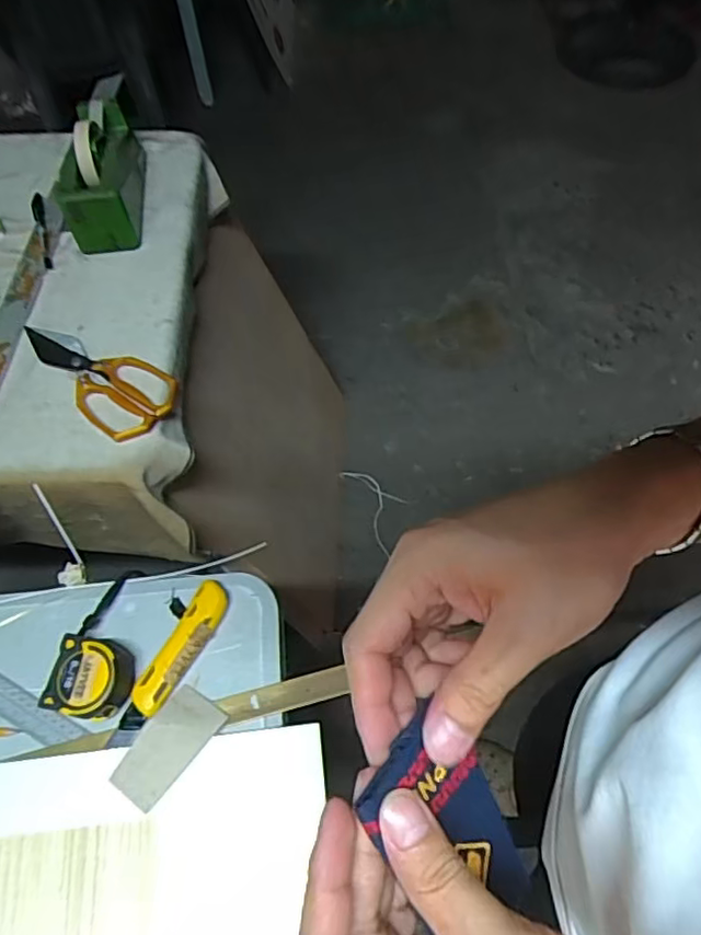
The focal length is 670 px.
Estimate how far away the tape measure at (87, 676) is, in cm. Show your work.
Edge pixels: (104, 638), (77, 718)
Real span across the view ≈ 7.5 cm
Span in pixels = √((104 − 77)² + (718 − 638)²) = 84 px
Distance = focal length × real span ÷ span in pixels = 670 × 7.5 ÷ 84 = 59.8 cm
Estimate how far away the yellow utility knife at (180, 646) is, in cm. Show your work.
Edge pixels: (221, 582), (128, 730)
Real span across the view ≈ 16.0 cm
Span in pixels = √((221 − 128)² + (730 − 582)²) = 175 px
Distance = focal length × real span ÷ span in pixels = 670 × 16.0 ÷ 175 = 61.3 cm
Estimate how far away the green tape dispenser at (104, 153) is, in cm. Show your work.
Edge pixels: (104, 78), (103, 254)
Real span across the view ≈ 22.9 cm
Span in pixels = √((104 − 103)² + (254 − 78)²) = 176 px
Distance = focal length × real span ÷ span in pixels = 670 × 22.9 ÷ 176 = 87.2 cm
